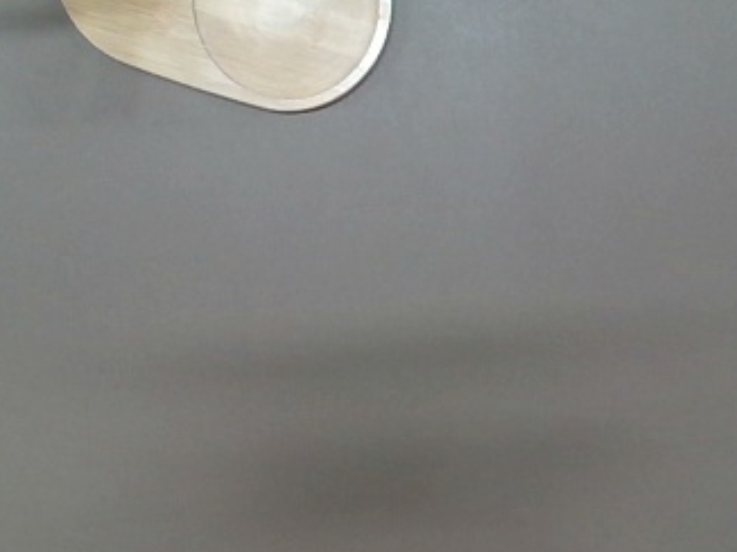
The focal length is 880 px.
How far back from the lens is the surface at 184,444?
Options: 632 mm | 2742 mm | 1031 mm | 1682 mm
632 mm
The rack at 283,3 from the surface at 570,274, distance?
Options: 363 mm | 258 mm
258 mm
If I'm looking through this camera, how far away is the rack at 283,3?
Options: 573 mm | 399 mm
573 mm
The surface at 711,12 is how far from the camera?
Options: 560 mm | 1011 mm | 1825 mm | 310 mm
560 mm
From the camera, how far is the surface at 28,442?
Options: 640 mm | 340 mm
640 mm
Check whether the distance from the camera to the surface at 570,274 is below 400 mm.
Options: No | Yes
No
